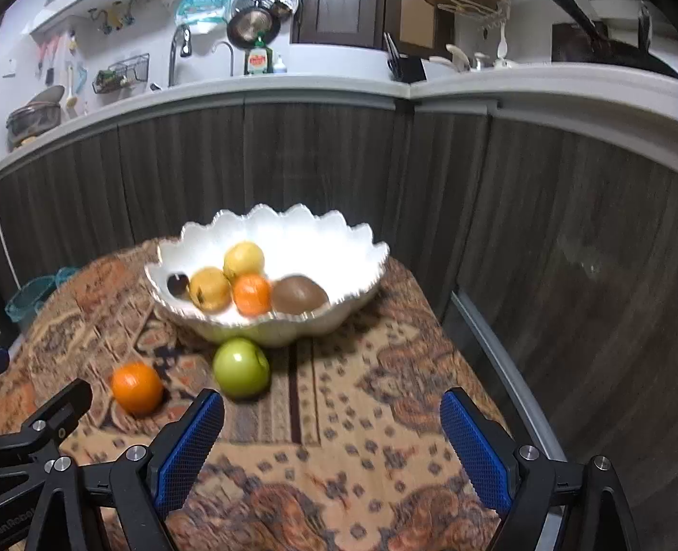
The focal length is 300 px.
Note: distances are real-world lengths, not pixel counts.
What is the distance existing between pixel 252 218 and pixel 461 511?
45.4 centimetres

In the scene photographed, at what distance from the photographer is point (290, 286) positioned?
0.290 meters

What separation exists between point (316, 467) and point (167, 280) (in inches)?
10.29

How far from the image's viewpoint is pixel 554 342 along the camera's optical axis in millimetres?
271

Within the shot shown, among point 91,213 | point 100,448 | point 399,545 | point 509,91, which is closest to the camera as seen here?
point 399,545

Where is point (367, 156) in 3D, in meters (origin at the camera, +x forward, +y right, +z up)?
(0.766, 0.078, 0.327)

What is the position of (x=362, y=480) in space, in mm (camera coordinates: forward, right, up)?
(168, 17, -141)

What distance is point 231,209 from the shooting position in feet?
2.616

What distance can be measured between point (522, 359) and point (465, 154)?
0.351m

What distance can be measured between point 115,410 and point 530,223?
50.5 cm

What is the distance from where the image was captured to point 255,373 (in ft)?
0.716

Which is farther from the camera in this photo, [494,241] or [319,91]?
[319,91]

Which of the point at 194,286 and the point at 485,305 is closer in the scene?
the point at 194,286

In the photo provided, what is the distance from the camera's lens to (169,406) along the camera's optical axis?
0.684 ft

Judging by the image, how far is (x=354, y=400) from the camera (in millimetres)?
234

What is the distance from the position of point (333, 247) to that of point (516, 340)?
0.289m

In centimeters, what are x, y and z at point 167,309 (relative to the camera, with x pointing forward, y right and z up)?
(23.6, -15.6, -2.8)

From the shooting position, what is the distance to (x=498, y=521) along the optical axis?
0.131 metres

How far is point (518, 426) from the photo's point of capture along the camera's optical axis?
1.006 ft

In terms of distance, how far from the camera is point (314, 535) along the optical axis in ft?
0.428

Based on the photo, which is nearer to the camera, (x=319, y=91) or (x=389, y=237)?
(x=319, y=91)

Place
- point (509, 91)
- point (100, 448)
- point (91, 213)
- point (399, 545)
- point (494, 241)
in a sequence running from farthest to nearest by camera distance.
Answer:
point (91, 213) > point (494, 241) > point (509, 91) > point (100, 448) > point (399, 545)

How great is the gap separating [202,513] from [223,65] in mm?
1410
